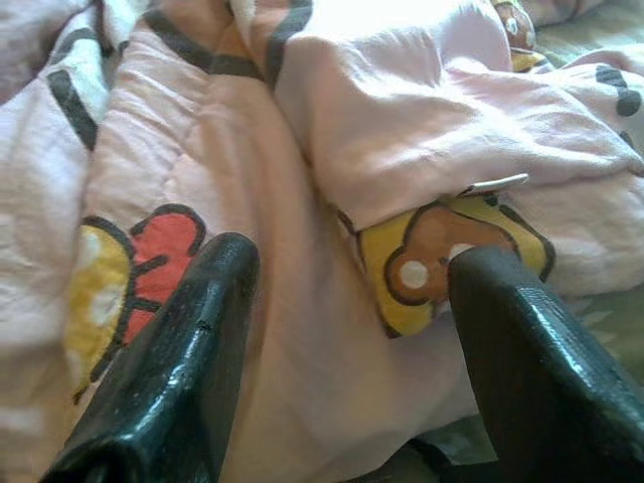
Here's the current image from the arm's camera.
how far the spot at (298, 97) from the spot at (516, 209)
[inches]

3.7 inches.

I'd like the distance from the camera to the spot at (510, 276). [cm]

7.9 centimeters.

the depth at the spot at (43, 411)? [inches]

5.8 inches.

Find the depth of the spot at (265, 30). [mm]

170 millimeters.

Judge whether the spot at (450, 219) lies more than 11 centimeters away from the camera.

Yes.

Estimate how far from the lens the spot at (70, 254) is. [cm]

15.8 centimeters.

